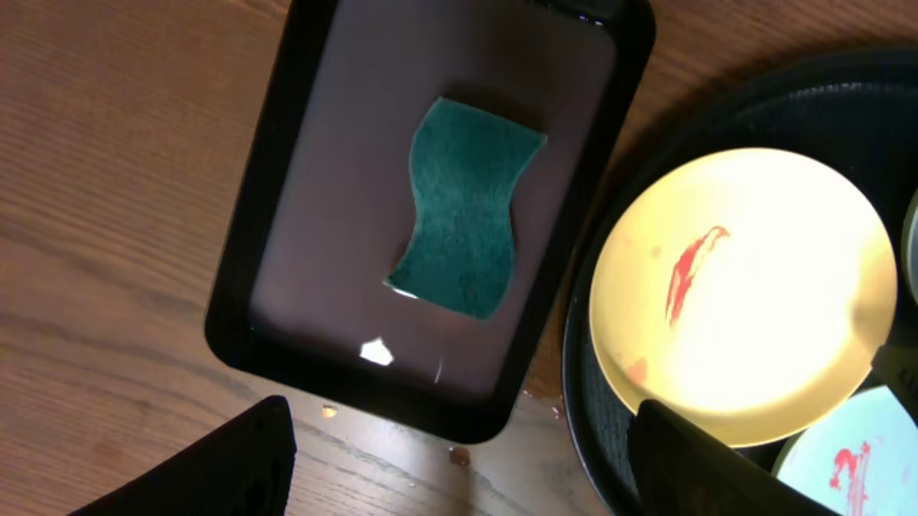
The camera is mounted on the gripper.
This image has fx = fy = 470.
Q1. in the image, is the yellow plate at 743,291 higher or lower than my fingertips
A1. higher

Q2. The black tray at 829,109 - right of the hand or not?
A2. yes

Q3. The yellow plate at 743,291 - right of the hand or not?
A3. yes

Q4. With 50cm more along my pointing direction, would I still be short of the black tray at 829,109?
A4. no

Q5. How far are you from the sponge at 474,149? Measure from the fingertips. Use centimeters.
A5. about 19.3cm

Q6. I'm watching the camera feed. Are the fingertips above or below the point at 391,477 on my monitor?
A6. above

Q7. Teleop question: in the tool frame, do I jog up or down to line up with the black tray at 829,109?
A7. up

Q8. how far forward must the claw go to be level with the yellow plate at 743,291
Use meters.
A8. about 0.187m

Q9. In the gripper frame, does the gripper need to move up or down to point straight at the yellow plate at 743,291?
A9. down

